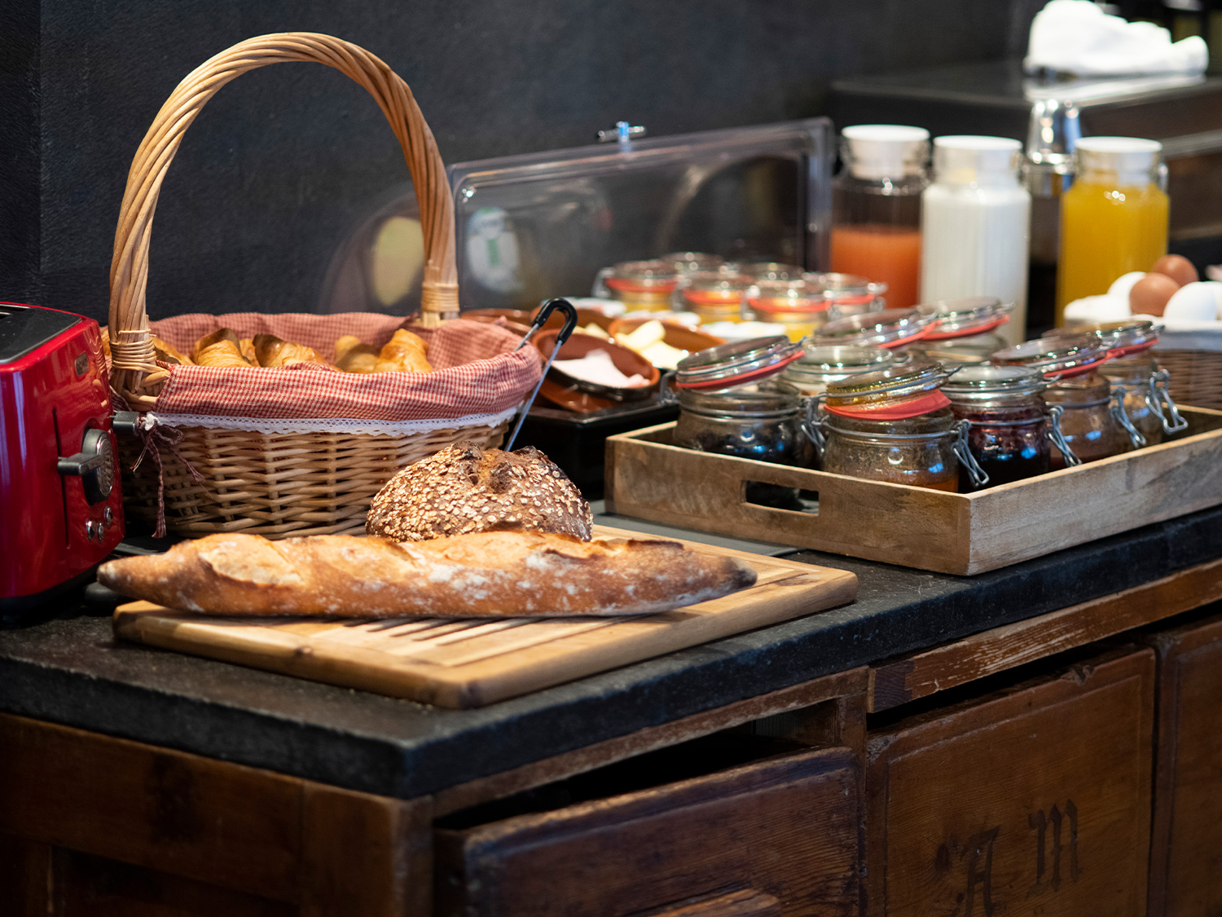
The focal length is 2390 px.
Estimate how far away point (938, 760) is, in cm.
176.2
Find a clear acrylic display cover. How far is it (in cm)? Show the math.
Location: (601, 217)
Edges: (330, 268), (828, 173)
Size in the image = sqrt((828 - 330)^2 + (268 - 173)^2) = 507 px
True size ≈ 52.0 cm
Distance = focal length * true size / size in the image = 2390 * 52.0 / 507 = 245.1 cm
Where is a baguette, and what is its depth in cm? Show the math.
Location: (425, 576)
Edges: (98, 576), (753, 576)
Size in the image = 753 - 98 = 655 px
True size ≈ 43.6 cm
Distance = focal length * true size / size in the image = 2390 * 43.6 / 655 = 159.1 cm
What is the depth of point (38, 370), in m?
1.604
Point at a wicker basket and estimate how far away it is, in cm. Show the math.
Location: (248, 455)
Edges: (244, 528), (307, 33)
Size in the image = sqrt((307 - 244)^2 + (528 - 33)^2) = 499 px
True size ≈ 37.2 cm
Distance = focal length * true size / size in the image = 2390 * 37.2 / 499 = 178.2 cm
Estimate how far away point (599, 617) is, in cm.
162.1
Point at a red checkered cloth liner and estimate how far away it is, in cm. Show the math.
Location: (336, 393)
Edges: (168, 367), (538, 371)
Size in the image = sqrt((538 - 168)^2 + (371 - 367)^2) = 370 px
True size ≈ 27.5 cm
Distance = focal length * true size / size in the image = 2390 * 27.5 / 370 = 177.6 cm
